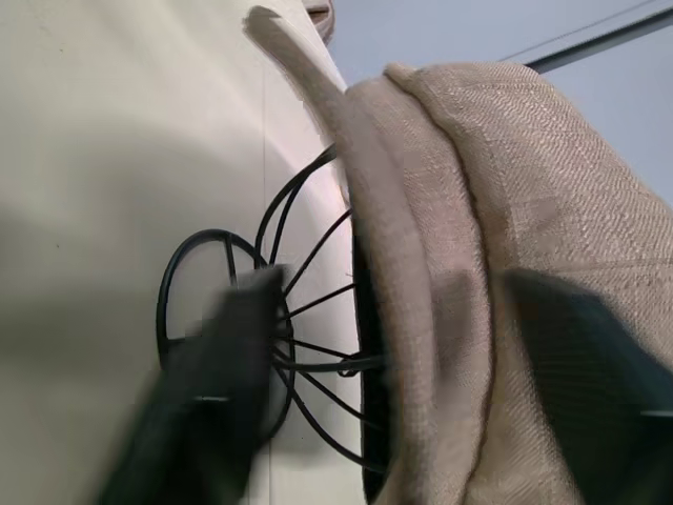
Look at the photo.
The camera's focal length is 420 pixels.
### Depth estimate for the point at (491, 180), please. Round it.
5 inches

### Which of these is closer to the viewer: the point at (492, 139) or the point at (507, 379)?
The point at (507, 379)

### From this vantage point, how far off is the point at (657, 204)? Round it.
5 inches

